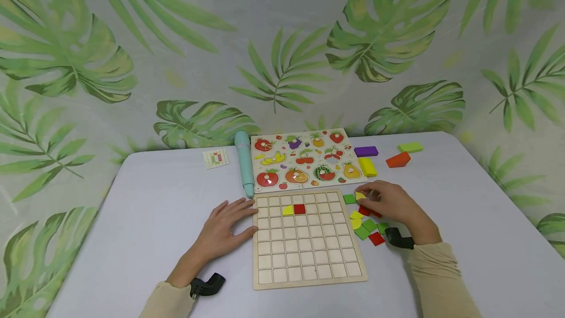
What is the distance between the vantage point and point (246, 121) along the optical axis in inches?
24.08

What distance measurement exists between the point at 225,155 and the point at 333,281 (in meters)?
0.436

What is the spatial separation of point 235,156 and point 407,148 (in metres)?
0.494

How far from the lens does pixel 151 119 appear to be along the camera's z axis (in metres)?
0.557

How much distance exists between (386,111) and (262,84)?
0.357 m

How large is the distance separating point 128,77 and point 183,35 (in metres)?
0.170

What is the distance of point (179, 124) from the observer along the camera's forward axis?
0.581m

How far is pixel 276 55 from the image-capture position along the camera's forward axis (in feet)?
1.456

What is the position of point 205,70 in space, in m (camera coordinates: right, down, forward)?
(-0.155, -0.214, 0.458)

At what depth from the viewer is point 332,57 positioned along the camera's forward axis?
17.90 inches

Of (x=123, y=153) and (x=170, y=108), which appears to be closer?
(x=170, y=108)

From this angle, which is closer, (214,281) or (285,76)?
(214,281)

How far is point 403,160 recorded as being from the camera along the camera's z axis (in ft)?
1.871

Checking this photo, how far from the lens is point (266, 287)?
401 millimetres

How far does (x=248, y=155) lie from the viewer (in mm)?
592

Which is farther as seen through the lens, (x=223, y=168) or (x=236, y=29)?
(x=223, y=168)

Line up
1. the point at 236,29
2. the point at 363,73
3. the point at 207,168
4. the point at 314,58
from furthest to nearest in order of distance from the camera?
the point at 207,168 → the point at 363,73 → the point at 314,58 → the point at 236,29

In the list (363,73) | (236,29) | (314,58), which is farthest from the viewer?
(363,73)

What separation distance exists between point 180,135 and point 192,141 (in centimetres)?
3.8

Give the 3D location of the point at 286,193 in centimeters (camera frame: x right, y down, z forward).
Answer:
(2.0, 9.1, 53.6)

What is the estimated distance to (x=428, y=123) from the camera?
2.231 feet

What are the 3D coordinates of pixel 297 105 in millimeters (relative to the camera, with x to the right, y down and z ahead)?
(51, -163, 578)

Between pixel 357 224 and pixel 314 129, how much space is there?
33.9 centimetres
